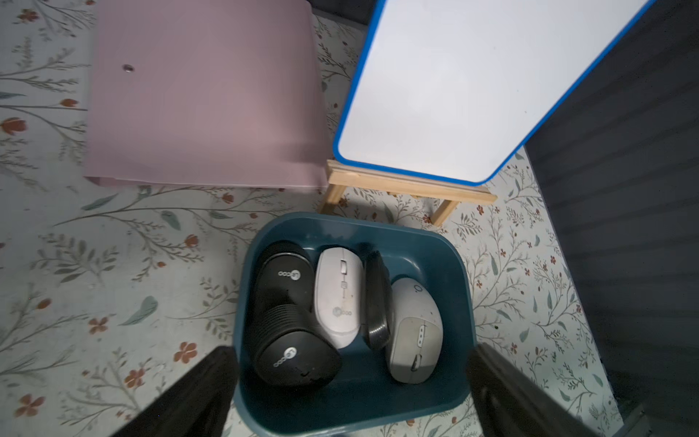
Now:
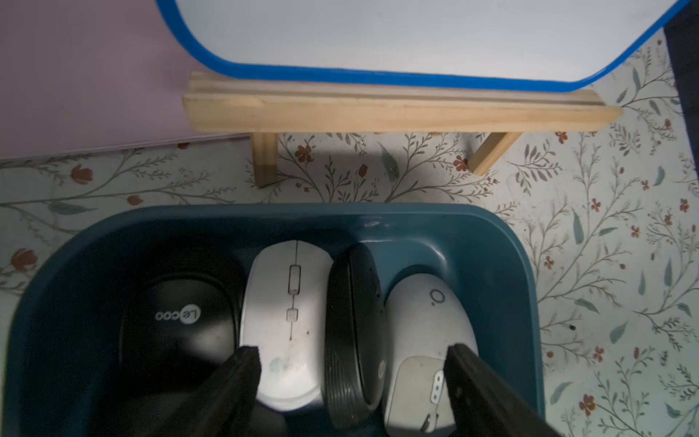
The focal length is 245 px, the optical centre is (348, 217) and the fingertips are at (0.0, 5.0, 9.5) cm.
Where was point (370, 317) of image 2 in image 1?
[387, 287]
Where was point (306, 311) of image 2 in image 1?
[350, 284]
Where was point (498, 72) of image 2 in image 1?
[444, 174]
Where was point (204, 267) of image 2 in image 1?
[300, 253]
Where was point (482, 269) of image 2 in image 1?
[442, 274]
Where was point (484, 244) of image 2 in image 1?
[442, 257]
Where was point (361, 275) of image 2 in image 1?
[381, 265]
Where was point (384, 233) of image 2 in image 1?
[388, 251]
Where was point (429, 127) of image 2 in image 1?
[417, 193]
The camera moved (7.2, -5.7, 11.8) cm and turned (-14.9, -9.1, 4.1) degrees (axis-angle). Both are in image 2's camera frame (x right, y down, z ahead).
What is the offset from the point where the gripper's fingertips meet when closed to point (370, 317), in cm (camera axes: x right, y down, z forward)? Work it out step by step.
In image 1: (387, 287)
Lens distortion: small
Corrected for the turn = (387, 287) rotated by (14.9, 9.1, -4.1) degrees = (429, 218)
Parallax in y = 218 - 317 = -99 px
Pixels from centre = 218 - 217 = 1 px
Depth = (focal length × move down - pixels from centre × move ahead) / parallax = (245 × (-5.7) - 1 × 11.8) / (-99) = (-1396.5 - 11.8) / (-99) = -1408.3 / (-99) = 14.2 cm
Right of the camera ≈ 1.3 cm
Down from the camera ≈ 5.4 cm
Offset = (right, down, depth) - fingertips = (1.3, 5.4, 14.2) - (0.0, 5.0, 9.5) = (1.3, 0.4, 4.7) cm
Would closing now pinch that exact spot? no
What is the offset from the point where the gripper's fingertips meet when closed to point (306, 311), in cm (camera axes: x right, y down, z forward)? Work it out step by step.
In image 1: (350, 284)
Lens distortion: small
Corrected for the turn = (350, 284) rotated by (14.9, 9.1, -4.1) degrees = (391, 217)
Parallax in y = 217 - 311 = -94 px
Pixels from centre = 217 - 217 = 0 px
Depth = (focal length × move down - pixels from centre × move ahead) / parallax = (245 × (-5.7) - 0 × 11.8) / (-94) = (-1396.5 - 0) / (-94) = -1396.5 / (-94) = 14.9 cm
Right of the camera ≈ -2.5 cm
Down from the camera ≈ 5.3 cm
Offset = (right, down, depth) - fingertips = (-2.5, 5.3, 14.9) - (0.0, 5.0, 9.5) = (-2.5, 0.3, 5.4) cm
Would closing now pinch that exact spot? no
